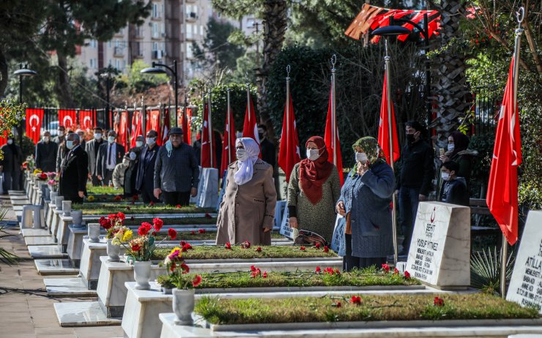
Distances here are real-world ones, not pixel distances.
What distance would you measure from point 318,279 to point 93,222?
755 cm

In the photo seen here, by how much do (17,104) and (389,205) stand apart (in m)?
7.02

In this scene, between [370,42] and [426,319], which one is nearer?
[426,319]

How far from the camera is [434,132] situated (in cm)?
1753

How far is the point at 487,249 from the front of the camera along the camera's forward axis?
47.9 ft

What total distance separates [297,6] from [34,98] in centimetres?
1949

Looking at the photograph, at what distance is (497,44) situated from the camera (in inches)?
439

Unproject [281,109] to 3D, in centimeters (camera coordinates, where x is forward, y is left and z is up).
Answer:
(2169, -25, 142)

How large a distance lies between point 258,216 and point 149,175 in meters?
8.45

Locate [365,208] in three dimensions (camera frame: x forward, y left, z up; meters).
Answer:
(9.19, -0.95, -0.40)

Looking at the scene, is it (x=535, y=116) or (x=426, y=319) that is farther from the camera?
(x=535, y=116)

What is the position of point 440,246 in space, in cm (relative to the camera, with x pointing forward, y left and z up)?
(771, -143, -65)

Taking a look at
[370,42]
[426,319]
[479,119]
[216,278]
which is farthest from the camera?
[370,42]

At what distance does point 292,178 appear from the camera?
10680 mm

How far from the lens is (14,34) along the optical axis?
2972 cm

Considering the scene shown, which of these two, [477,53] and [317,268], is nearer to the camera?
[317,268]

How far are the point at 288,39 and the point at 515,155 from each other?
1782 inches

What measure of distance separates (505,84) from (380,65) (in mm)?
9751

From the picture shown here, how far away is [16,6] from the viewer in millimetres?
27594

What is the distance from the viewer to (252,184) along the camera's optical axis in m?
10.8

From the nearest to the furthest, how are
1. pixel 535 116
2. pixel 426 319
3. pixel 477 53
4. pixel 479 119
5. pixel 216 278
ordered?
pixel 426 319
pixel 216 278
pixel 535 116
pixel 477 53
pixel 479 119

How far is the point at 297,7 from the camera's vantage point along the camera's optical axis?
2941 centimetres

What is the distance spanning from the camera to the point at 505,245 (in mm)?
7934
